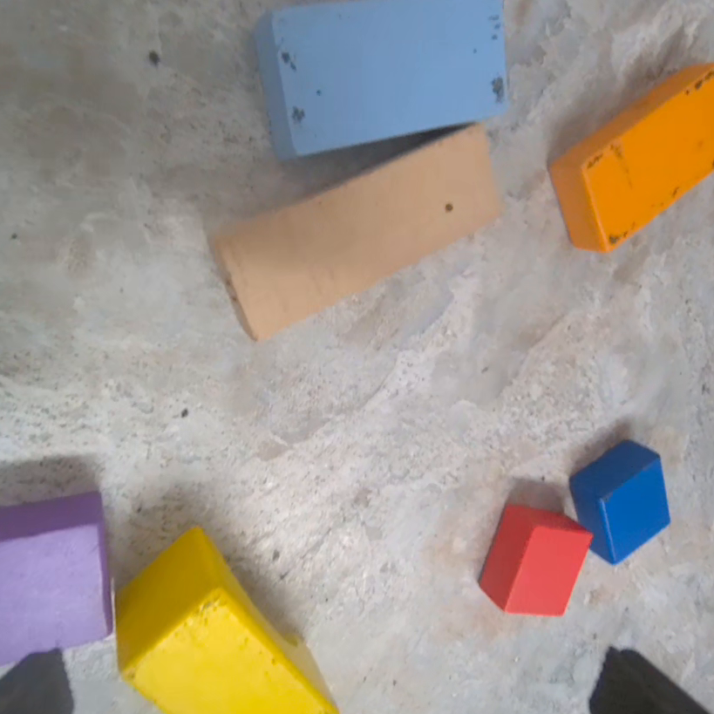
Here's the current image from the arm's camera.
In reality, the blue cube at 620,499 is 0.033 m wide.
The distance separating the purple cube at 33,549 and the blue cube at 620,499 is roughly 0.182 m.
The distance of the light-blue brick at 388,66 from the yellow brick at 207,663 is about 0.138 m.
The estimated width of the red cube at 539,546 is 0.032 m.
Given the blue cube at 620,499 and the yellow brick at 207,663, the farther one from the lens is the blue cube.
